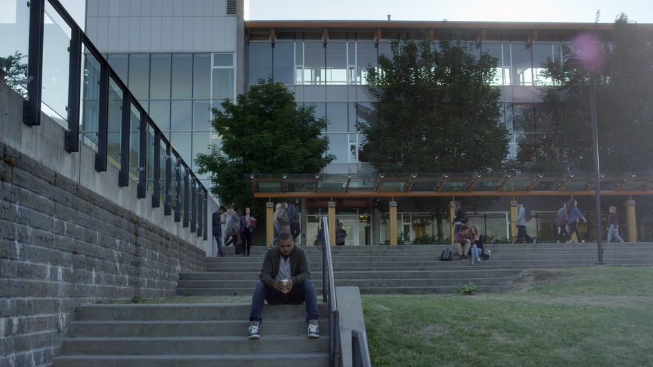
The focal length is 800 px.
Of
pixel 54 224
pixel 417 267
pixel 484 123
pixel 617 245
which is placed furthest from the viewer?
pixel 484 123

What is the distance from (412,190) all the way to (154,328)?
21965mm

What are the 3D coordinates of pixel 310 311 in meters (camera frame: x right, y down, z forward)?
(-0.18, 1.44, 8.97)

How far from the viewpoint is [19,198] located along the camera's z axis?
290 inches

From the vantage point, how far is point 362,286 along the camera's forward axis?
17.7 m

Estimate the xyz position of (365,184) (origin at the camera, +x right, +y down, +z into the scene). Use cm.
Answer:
(149, 4, 3038)

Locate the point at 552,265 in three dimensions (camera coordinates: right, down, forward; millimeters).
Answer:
(6077, 2212, 21438)

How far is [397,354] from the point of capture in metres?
9.31

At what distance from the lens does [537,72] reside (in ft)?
147

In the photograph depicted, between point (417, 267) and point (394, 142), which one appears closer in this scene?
point (417, 267)

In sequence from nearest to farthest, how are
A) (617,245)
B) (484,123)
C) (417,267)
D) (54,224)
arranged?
1. (54,224)
2. (417,267)
3. (617,245)
4. (484,123)

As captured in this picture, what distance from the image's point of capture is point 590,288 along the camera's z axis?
1523 centimetres

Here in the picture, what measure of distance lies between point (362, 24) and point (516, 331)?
3473cm

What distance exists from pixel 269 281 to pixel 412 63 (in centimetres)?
3221

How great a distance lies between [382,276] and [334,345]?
34.5ft

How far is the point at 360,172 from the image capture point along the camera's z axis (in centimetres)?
4231

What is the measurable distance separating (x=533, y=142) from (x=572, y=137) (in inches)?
89.8

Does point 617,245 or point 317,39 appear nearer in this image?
point 617,245

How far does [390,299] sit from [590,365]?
445cm

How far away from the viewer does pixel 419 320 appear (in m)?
10.9

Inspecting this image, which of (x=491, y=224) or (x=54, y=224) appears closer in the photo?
(x=54, y=224)

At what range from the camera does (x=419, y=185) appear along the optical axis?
30.3 metres

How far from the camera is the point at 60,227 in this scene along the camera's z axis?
8453 millimetres
